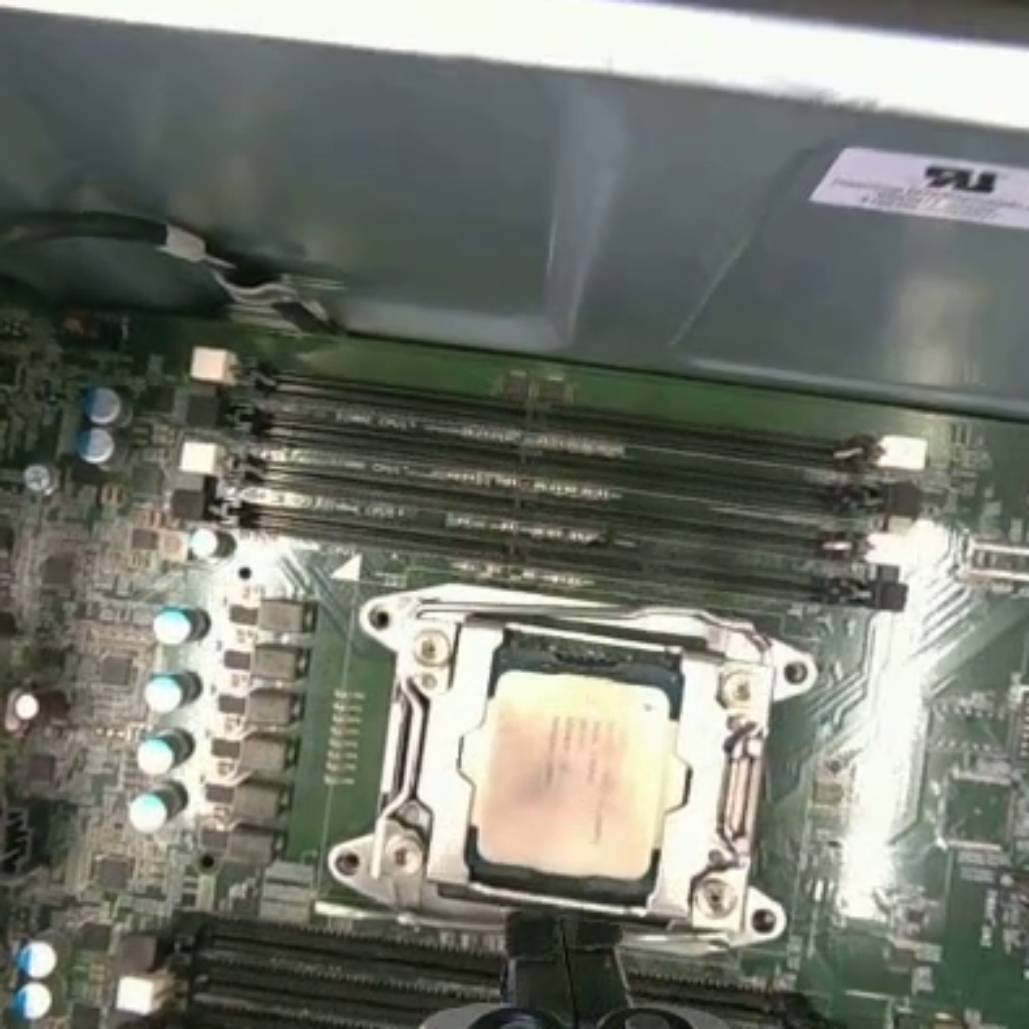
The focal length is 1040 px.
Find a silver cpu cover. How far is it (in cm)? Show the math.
Position in the image: (571, 746)
Edges: (388, 747), (756, 789)
Apparent span = √((756 - 388)² + (789 - 747)²) = 370 px
Actual span ≈ 8.1 cm
Depth = focal length · actual span / apparent span = 1040 · 8.1 / 370 = 22.8 cm
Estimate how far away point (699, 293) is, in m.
0.18
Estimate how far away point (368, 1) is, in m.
0.09
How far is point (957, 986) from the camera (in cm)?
23.1
